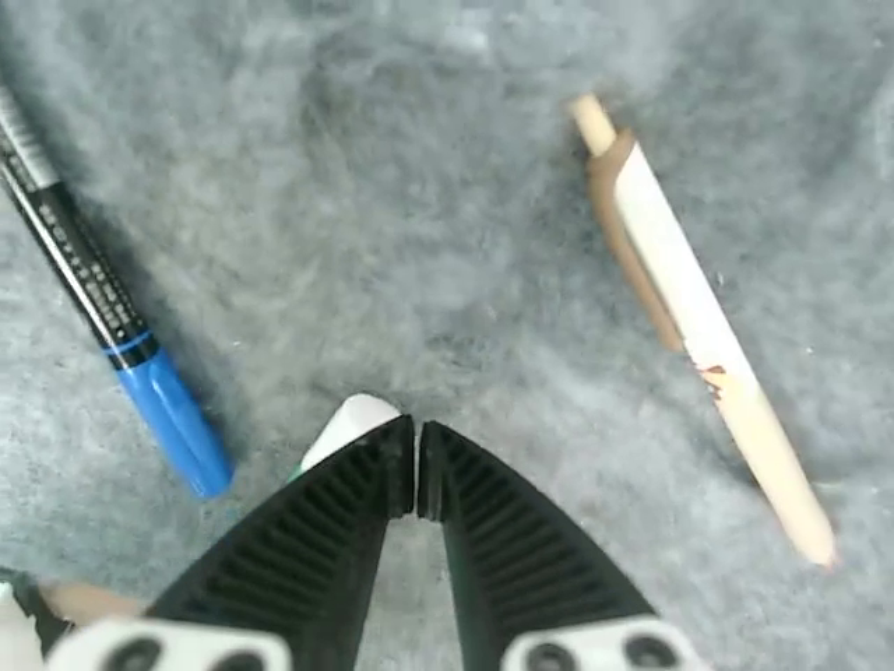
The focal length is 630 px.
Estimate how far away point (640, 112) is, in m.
0.12
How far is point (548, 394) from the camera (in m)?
0.16
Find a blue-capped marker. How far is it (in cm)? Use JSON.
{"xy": [134, 358], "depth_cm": 14.0}
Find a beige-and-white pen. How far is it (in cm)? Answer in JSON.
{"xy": [700, 320], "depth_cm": 13.8}
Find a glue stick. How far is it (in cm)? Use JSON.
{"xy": [349, 420], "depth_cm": 14.8}
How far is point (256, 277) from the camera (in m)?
0.14
